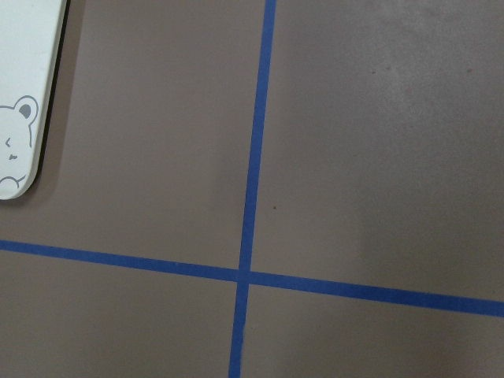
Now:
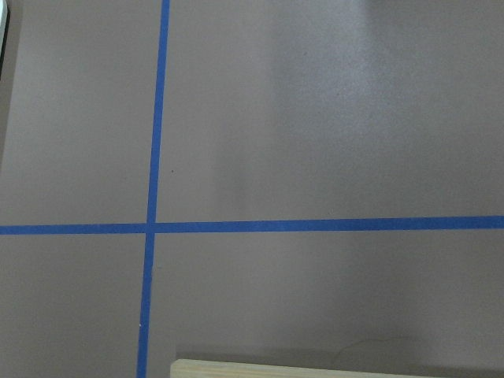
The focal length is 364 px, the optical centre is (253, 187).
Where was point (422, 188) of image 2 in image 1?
out of view
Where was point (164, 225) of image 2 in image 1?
[261, 276]
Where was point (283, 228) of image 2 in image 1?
[425, 303]
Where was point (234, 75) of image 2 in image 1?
[364, 89]
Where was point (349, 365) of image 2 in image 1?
out of view
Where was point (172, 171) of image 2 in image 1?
[275, 207]
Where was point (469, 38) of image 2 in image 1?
out of view
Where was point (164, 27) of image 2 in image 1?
[270, 19]
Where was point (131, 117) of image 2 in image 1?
[222, 132]
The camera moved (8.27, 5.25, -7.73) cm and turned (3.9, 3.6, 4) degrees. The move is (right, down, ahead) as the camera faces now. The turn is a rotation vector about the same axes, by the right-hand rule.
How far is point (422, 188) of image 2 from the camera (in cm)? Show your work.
Same point in image 1: out of view, so can't triangulate
Estimated depth ≈ 30.7 cm
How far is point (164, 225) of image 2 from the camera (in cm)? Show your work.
Same point in image 1: (261, 276)
Lens distortion: small
Without the rotation = (261, 276) rotated by (-3.9, -3.6, -4) degrees = (245, 303)
Disparity in x = 245 − 164 = 81 px
Pixels from centre = 245 − 253 = -8 px
Depth = (focal length × move right − pixels from centre × move ahead) / disparity = (364 × 8.27 − (-8) × (-7.73)) / 81 = (3010.28 − 61.84) / 81 = 2948.44 / 81 = 36.4 cm
